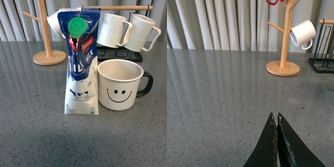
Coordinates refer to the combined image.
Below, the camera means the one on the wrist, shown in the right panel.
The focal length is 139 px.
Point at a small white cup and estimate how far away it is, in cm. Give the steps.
Pixel: (303, 33)
Edges: (292, 41), (315, 30)
Size in pixels = √((315 - 292)² + (41 - 30)²) = 25 px
Real size ≈ 8.8 cm
Distance = focal length × real size / size in pixels = 139 × 8.8 / 25 = 48.9 cm
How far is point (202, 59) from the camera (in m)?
0.615
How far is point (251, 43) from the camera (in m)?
0.735
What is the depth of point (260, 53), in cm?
71.1
